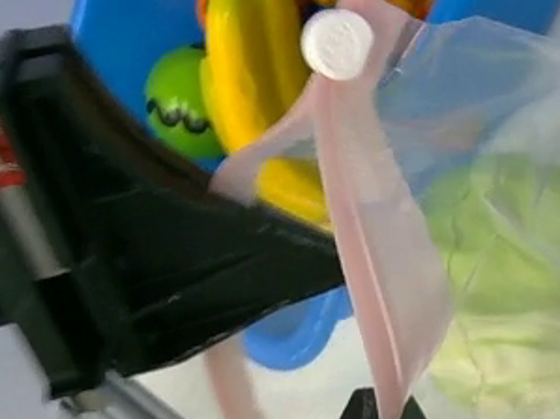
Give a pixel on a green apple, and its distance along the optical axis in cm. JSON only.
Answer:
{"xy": [175, 100], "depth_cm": 54.4}

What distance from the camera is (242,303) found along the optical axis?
250mm

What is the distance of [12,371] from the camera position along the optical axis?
76.5 centimetres

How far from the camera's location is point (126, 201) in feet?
0.72

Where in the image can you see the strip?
(383,259)

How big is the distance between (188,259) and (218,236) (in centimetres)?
1.2

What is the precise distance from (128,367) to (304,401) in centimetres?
32.2

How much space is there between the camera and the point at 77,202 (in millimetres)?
214

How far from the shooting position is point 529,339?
247 millimetres

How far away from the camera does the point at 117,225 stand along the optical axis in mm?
224

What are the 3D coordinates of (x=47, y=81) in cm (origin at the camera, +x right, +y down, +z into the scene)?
(-5.7, -3.1, 19.9)

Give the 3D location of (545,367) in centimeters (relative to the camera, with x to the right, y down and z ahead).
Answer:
(9.5, 5.6, 24.9)

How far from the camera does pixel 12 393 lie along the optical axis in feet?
2.53

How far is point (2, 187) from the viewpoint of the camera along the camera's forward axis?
0.644 ft

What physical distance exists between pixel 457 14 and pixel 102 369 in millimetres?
211

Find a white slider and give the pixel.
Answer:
(336,43)

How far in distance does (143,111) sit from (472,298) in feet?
1.25
